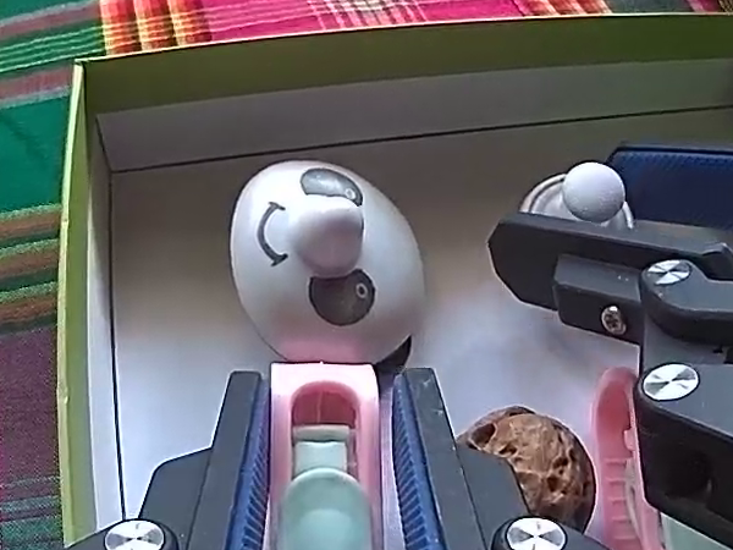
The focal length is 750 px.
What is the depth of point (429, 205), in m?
0.170
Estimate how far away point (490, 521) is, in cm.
8.1
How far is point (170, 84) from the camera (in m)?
0.156
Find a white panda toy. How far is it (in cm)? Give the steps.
Location: (324, 256)
Opposite edges: (231, 262), (422, 262)
Size in the image = 422 - 231 = 191 px
Actual size ≈ 3.7 cm
Depth = focal length × actual size / size in the image = 750 × 3.7 / 191 = 14.5 cm
